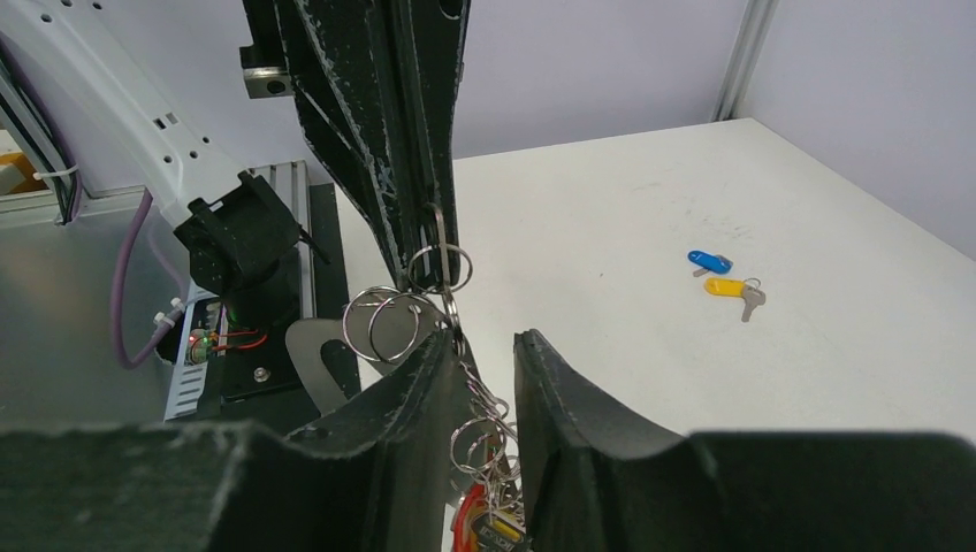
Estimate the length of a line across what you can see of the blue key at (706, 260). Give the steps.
Physical size ≈ 4.8 cm
Edge pixels: (687, 254), (729, 268)
Apparent size = √((729 - 687)² + (268 - 254)²) = 44 px
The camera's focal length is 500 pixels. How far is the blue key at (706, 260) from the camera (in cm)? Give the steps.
Distance = focal length · physical size / apparent size = 500 · 4.8 / 44 = 54.5 cm
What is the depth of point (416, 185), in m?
0.14
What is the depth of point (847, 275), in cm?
55.4
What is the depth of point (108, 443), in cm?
3.2
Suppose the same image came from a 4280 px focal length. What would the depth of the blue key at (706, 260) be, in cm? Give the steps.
Distance = focal length · physical size / apparent size = 4280 · 4.8 / 44 = 466.9 cm
